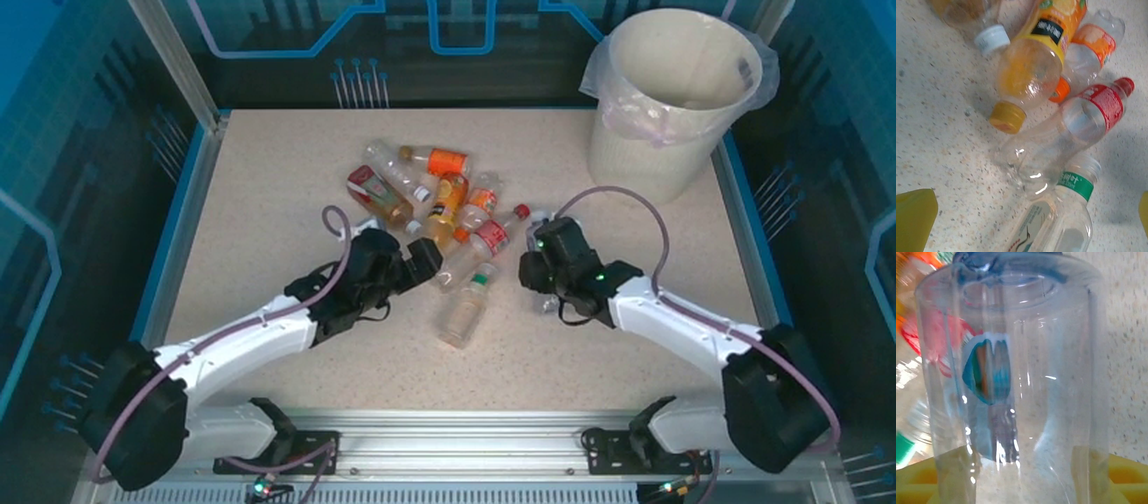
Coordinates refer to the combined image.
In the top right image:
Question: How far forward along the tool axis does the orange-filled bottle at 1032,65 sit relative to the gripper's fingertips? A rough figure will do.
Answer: 5 inches

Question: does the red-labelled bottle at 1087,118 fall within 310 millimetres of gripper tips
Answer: yes

